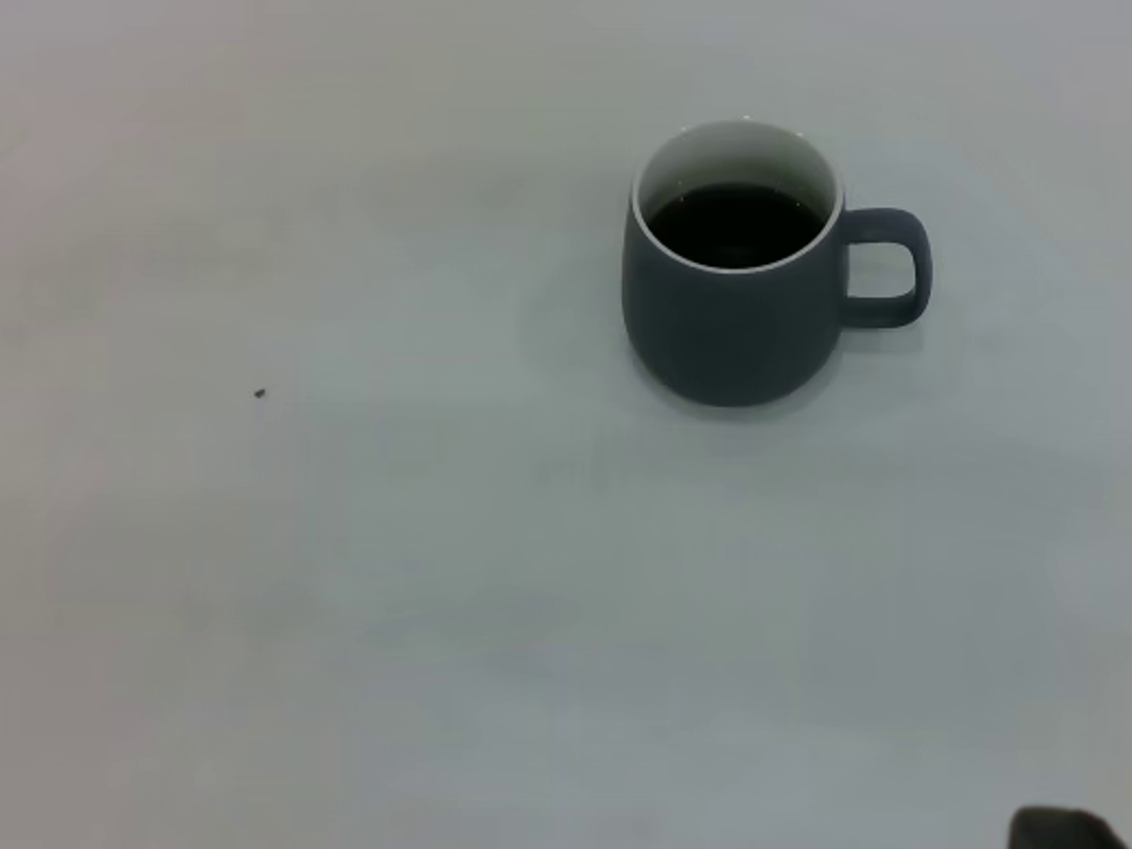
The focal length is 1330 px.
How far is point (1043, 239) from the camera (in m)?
0.613
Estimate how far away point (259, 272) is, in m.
0.605
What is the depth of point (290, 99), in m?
0.659
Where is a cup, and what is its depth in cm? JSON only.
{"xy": [734, 327], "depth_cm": 51.6}
